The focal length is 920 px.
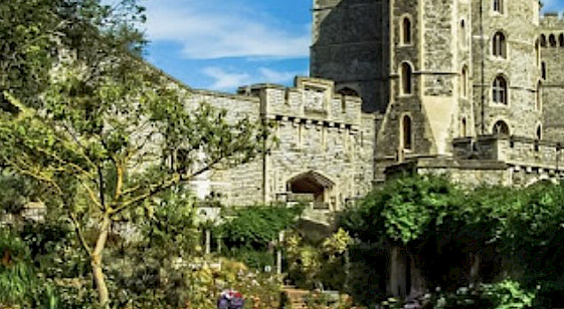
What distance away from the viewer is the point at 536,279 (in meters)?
12.8

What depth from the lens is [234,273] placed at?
74.8 ft

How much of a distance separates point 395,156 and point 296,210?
33.6 ft

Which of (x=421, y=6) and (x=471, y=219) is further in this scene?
(x=421, y=6)

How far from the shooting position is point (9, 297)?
640 inches

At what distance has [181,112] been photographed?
18.1 metres

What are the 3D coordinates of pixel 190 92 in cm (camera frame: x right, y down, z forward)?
(-320, -218, 3310)

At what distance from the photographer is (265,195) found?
34.6 m

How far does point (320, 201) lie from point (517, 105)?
15.9 meters

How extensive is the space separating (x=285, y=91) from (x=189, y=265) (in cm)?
1674

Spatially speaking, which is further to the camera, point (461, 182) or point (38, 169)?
point (461, 182)

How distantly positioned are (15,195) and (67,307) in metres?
5.57

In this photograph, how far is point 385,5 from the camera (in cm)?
4285

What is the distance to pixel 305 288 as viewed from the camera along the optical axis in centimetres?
2507

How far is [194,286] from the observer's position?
61.6 ft

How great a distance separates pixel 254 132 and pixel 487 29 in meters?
28.2

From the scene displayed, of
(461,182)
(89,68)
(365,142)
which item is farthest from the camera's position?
(365,142)

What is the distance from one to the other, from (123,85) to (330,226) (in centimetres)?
1325

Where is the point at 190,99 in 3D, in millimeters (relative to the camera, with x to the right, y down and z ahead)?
(-3216, -1944, 33228)

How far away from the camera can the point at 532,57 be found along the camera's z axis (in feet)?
155

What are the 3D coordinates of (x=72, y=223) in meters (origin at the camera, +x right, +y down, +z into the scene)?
(-4.15, 1.38, 18.96)

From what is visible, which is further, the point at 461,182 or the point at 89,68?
the point at 89,68

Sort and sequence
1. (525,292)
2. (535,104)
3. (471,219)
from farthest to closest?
(535,104)
(471,219)
(525,292)
